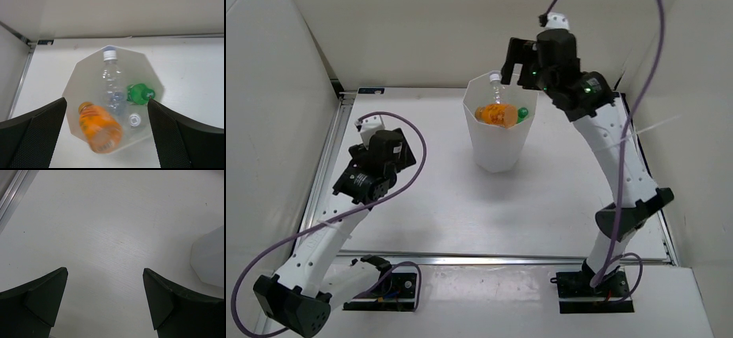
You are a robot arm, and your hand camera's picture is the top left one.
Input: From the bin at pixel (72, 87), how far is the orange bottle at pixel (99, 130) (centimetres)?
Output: about 15.0 centimetres
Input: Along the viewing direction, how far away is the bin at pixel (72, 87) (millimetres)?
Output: about 321 millimetres
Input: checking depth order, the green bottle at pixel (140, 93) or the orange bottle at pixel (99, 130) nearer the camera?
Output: the orange bottle
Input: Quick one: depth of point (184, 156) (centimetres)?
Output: about 7.4 centimetres
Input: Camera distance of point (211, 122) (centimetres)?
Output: about 45.6 centimetres
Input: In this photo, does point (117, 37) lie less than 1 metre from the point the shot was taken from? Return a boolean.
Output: true
